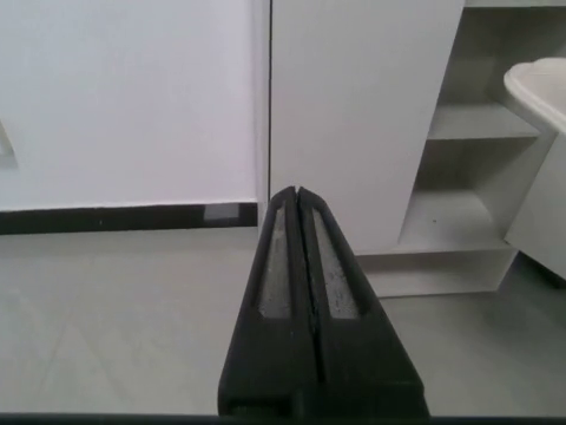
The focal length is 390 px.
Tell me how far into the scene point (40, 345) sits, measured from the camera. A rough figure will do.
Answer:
~63 cm
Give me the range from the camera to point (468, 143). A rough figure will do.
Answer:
~79 cm
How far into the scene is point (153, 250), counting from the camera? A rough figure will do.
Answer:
~80 cm
